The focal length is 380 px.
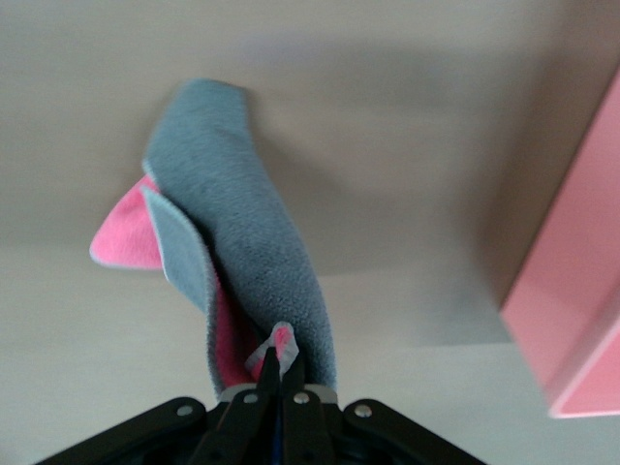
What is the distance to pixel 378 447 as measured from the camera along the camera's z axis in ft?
0.320

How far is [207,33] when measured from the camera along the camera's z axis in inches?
8.27

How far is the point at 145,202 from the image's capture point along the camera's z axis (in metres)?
0.224

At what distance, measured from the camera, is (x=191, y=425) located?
105 mm

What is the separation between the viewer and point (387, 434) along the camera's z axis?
3.88 inches

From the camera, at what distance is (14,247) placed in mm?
269

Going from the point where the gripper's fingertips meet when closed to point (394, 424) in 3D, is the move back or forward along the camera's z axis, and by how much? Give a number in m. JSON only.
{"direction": "back", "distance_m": 0.061}

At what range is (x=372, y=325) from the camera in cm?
35.9

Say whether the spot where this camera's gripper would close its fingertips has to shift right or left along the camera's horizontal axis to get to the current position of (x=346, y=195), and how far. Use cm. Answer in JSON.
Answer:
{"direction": "right", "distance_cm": 3.6}

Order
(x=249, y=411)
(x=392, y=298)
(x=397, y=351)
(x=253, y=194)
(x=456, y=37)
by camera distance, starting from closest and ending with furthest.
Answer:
1. (x=249, y=411)
2. (x=253, y=194)
3. (x=456, y=37)
4. (x=392, y=298)
5. (x=397, y=351)

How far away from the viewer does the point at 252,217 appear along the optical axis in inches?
6.66

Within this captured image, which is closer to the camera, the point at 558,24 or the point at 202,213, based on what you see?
the point at 202,213

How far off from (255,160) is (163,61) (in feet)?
0.258

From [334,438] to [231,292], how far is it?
0.269 ft

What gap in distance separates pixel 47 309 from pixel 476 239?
1.178 feet

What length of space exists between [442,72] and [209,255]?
18.3 cm

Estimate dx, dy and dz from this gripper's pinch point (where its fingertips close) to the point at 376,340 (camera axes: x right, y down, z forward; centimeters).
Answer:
(7.4, 4.6, 20.8)

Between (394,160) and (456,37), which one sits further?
(394,160)

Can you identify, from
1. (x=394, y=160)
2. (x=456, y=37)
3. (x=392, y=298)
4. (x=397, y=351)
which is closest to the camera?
(x=456, y=37)

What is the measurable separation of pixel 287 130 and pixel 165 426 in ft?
0.621

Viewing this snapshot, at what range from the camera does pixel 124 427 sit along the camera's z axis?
4.01 inches

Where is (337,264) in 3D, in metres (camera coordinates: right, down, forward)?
(0.021, 0.026, 0.313)

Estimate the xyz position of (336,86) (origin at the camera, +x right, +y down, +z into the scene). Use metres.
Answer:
(0.015, -0.092, 0.234)

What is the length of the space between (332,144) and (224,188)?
0.101m

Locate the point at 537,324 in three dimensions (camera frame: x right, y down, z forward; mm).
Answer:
(186, 74, 307)

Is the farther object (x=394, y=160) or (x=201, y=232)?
(x=394, y=160)

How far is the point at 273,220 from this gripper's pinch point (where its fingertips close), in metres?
0.066
